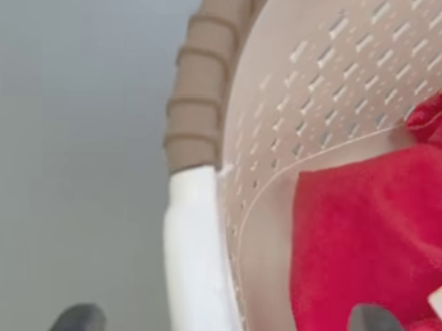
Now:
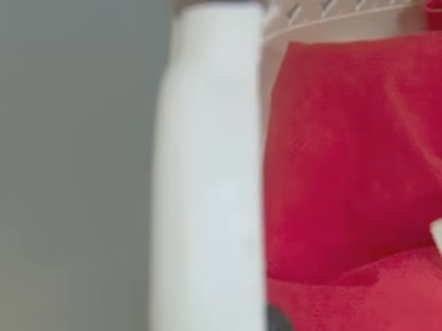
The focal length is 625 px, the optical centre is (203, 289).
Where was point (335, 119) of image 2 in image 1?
[341, 223]
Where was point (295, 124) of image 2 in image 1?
[310, 232]
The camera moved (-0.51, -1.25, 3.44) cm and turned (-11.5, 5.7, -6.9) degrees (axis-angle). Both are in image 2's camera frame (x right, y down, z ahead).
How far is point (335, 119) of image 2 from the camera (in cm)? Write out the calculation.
In image 1: (341, 223)
Lens distortion: small
Corrected for the turn = (341, 223) rotated by (11.5, -5.7, 6.9) degrees = (296, 108)
Shift in x = 296 - 335 = -39 px
Pixels from centre = 296 - 203 = 93 px
Depth = (focal length × move right - pixels from centre × move ahead) / shift = (625 × (-0.51) - 93 × 3.44) / (-39) = (-318.75 - 319.92) / (-39) = -638.67 / (-39) = 16.4 cm
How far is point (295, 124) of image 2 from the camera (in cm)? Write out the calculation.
In image 1: (310, 232)
Lens distortion: small
Corrected for the turn = (310, 232) rotated by (11.5, -5.7, 6.9) degrees = (263, 113)
Shift in x = 263 - 295 = -32 px
Pixels from centre = 263 - 203 = 60 px
Depth = (focal length × move right - pixels from centre × move ahead) / shift = (625 × (-0.51) - 60 × 3.44) / (-32) = (-318.75 - 206.4) / (-32) = -525.15 / (-32) = 16.4 cm
